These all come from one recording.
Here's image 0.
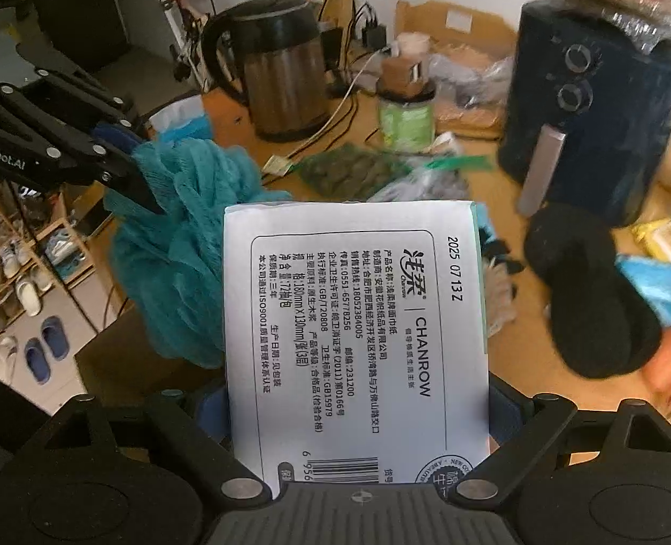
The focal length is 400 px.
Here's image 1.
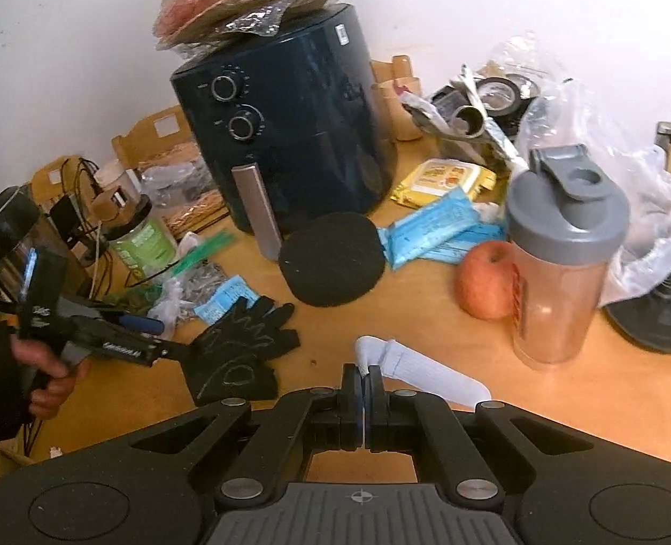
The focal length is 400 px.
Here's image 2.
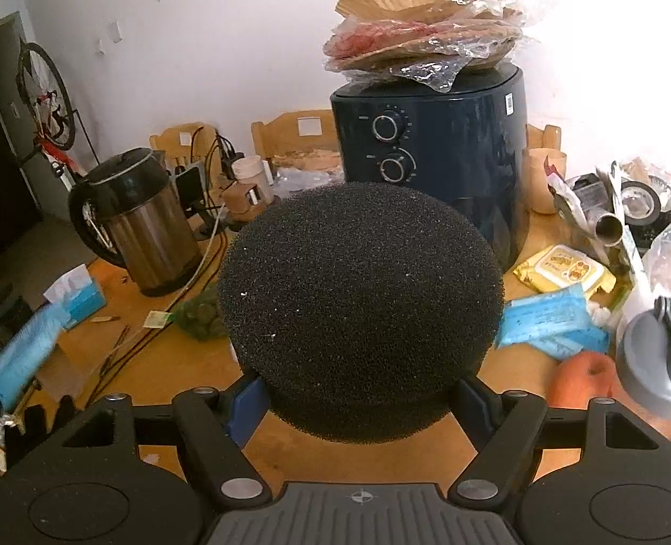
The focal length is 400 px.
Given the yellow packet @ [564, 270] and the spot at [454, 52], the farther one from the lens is the yellow packet @ [564, 270].
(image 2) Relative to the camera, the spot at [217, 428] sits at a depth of 8 centimetres.
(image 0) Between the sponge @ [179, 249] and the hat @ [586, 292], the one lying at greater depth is the hat.
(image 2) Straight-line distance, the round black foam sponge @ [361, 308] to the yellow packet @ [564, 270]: 45 centimetres.
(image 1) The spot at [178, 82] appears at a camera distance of 45 centimetres.
